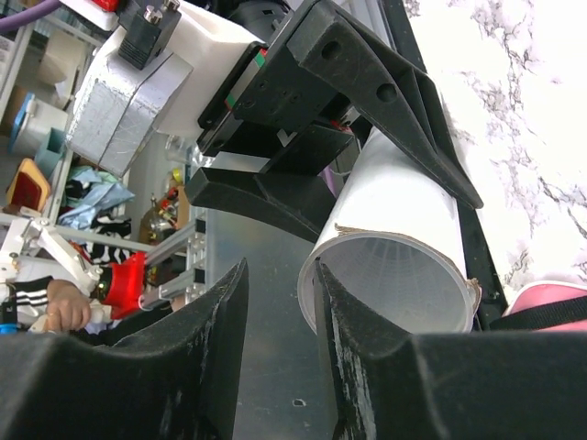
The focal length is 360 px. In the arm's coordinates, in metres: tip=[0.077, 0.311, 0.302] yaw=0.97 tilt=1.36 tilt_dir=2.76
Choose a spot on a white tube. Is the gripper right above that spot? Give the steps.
White tube: at (396, 256)
Spot straight below the gripper: (504, 324)
Offset right in the picture ≈ 0.023 m, after correcting for the viewing angle (in raw pixels, the point is left of the landing spot)
Offset up in the picture ≈ 0.013 m
Picture right, in the arm's axes = (cos(yaw), sin(yaw)) = (cos(0.97), sin(0.97)) = (0.565, 0.825)
Picture up, in the arm's axes = (-sin(yaw), cos(yaw)) = (-0.825, 0.565)
Move = offset right · picture right + offset up · picture up = 0.023 · (0.565, 0.825) + 0.013 · (-0.825, 0.565) = (0.002, 0.026) m
Target = tip + move = (0.077, 0.311) + (0.002, 0.026) = (0.079, 0.337) m
Length of the move = √(0.002² + 0.026²) = 0.026 m
Lined up (within 0.02 m)? 0.026 ≥ 0.02, so no
